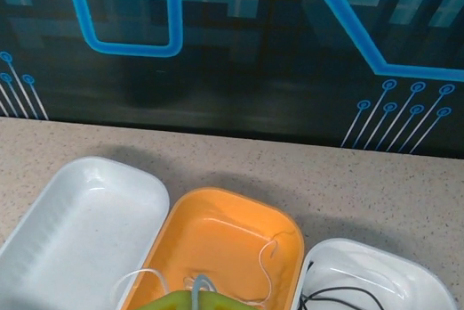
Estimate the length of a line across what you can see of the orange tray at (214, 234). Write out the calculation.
Real size ≈ 16.4 cm
Edges: (161, 231), (300, 266)
Size in the image = √((300 − 161)² + (266 − 231)²) = 143 px
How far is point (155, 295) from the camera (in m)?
0.430
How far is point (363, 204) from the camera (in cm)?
50.5
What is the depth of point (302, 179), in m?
0.529
